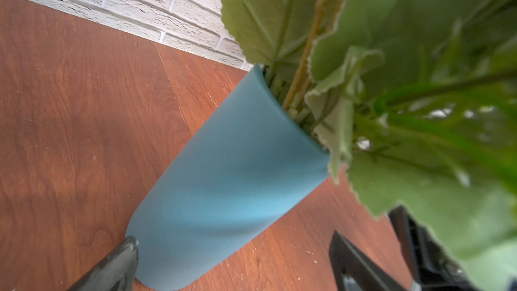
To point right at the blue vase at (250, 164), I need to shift 0.8 cm to the right and 2.7 cm up.
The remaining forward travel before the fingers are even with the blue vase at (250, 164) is 2.1 cm.
